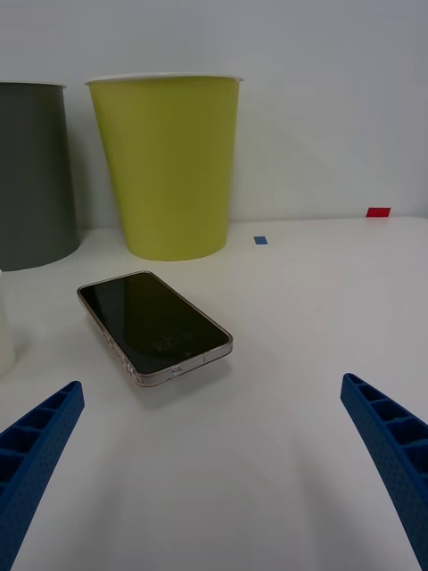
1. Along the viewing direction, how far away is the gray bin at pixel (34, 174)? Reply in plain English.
Depth: 0.447 m.
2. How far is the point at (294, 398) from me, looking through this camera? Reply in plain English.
0.261 m from the camera.
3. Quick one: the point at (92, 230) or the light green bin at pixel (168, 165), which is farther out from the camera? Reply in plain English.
The point at (92, 230) is further away.
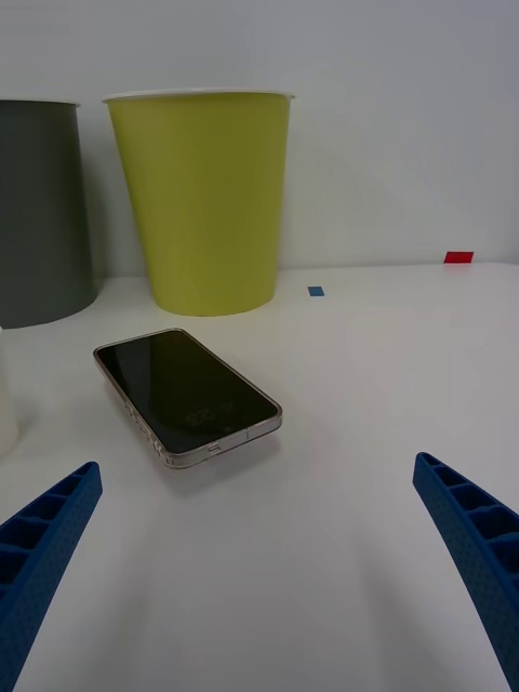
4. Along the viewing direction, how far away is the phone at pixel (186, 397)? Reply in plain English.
Depth: 0.278 m.
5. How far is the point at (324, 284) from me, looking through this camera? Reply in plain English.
0.591 m from the camera.
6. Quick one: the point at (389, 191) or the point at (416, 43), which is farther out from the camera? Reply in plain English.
The point at (389, 191) is further away.
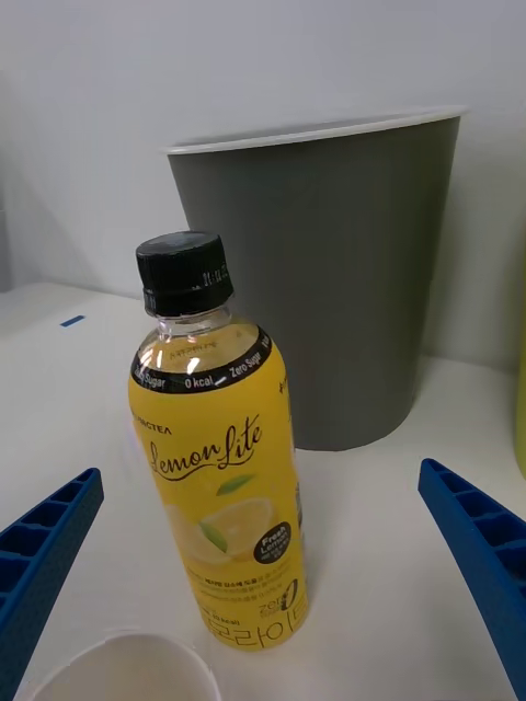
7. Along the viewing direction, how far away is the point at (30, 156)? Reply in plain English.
Depth: 0.680 m.
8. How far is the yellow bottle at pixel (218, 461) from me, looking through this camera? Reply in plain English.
0.155 m from the camera.
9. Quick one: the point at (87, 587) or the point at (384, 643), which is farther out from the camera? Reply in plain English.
The point at (87, 587) is further away.
